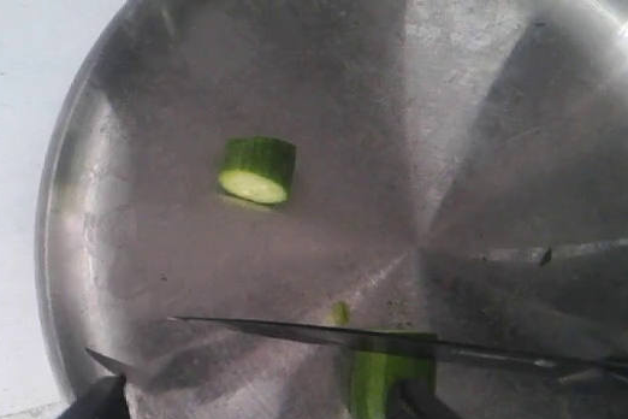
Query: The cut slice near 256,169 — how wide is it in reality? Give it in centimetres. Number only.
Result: 2.1
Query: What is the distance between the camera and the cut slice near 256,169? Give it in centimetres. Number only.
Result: 16.7
